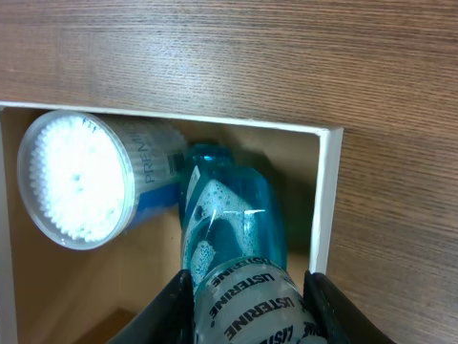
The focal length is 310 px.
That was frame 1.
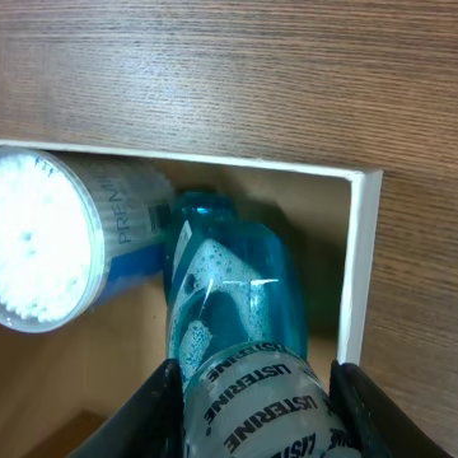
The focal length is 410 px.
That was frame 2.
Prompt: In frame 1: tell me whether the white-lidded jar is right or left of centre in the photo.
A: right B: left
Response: B

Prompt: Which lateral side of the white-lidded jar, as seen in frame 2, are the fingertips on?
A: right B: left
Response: A

